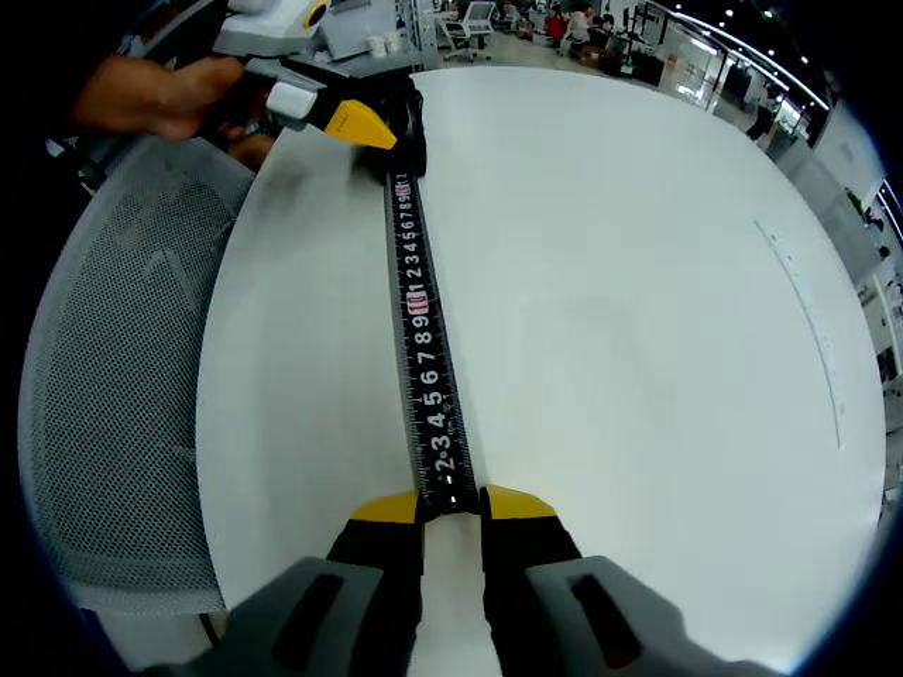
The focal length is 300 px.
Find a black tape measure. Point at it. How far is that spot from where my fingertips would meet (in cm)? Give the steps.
Where the fingertips would meet: at (465, 485), depth: about 12.5 cm
Black tape measure: at (443, 471), depth: about 11.6 cm
Ahead = object depth - fingertip depth = 11.6 - 12.5 = -0.9 cm
Right of the fingertips: about -1.0 cm
Down from the fingertips: about -1.1 cm
Distance = sqrt(ahead^2 + right^2 + down^2) = sqrt((-0.9)^2 + (-1.0)^2 + (-1.1)^2) = 1.7 cm
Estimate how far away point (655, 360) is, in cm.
14.7
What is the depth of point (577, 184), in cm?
20.5
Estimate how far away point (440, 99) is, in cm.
28.5
